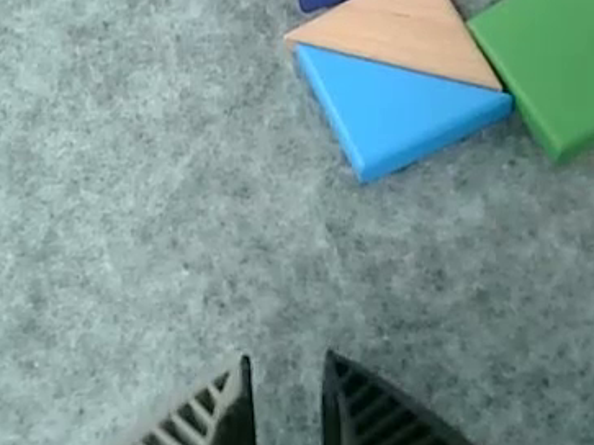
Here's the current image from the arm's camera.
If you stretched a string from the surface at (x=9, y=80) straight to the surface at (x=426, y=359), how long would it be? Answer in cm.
11.7 cm
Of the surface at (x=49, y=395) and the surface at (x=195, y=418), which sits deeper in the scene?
The surface at (x=49, y=395)
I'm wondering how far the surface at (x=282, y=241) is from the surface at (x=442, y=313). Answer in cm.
3.7 cm
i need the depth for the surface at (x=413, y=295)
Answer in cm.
15.1 cm
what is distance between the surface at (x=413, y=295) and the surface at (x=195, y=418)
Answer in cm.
5.7 cm
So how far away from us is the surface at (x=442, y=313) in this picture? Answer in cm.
14.9 cm
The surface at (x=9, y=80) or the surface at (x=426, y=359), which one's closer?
The surface at (x=426, y=359)
